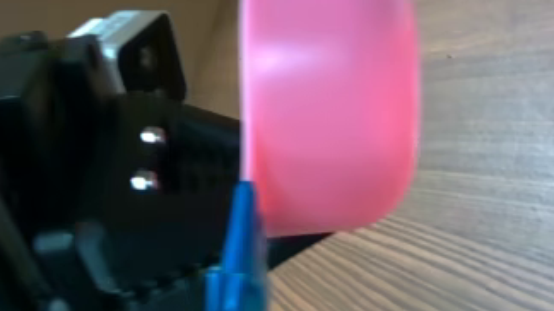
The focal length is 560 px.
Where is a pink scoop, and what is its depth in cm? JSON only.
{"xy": [329, 38], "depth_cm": 10.7}
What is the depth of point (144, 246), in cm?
13.1
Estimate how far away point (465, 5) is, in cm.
39.2
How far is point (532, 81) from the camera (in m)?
0.320
